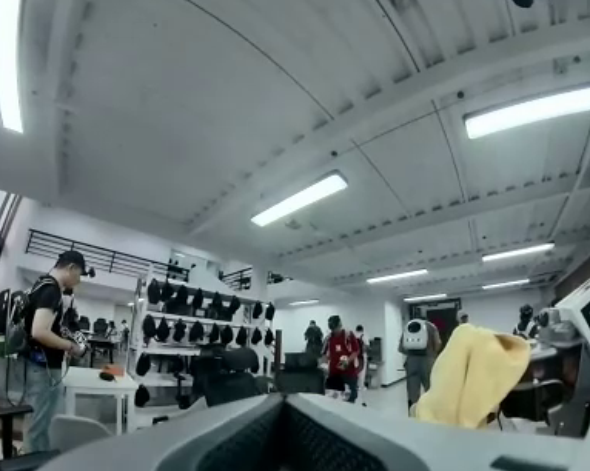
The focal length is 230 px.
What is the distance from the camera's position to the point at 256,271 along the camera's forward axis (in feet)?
14.171

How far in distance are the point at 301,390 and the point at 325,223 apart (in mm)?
2361

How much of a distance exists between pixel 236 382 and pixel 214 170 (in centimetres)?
207.6

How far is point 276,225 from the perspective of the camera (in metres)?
3.554

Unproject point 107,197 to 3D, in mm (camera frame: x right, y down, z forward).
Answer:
(-2537, -620, 2689)

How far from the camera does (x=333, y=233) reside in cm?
375.8

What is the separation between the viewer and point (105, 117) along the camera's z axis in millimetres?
1634

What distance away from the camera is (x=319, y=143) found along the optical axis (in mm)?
1890

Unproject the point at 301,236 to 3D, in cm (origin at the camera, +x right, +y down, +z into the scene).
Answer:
(10.2, 0.9, 386.9)

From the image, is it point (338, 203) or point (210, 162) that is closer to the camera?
point (210, 162)

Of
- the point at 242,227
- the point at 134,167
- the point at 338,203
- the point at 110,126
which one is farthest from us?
the point at 242,227

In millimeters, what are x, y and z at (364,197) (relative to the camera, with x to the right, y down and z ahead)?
(847, -476, 2858)

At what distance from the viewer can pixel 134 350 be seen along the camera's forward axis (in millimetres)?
2070

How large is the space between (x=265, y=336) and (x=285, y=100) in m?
3.101

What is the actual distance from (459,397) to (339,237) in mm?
3738

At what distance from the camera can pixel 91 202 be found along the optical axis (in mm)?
2641

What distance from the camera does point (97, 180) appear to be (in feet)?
7.724

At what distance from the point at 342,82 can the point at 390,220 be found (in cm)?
220.4

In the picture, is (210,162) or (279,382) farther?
(210,162)

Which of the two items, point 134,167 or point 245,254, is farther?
point 245,254

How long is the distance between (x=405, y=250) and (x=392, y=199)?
5.818 ft

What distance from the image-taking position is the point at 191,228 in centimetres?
333.4

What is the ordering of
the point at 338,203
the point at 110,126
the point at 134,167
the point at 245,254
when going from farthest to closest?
the point at 245,254 → the point at 338,203 → the point at 134,167 → the point at 110,126
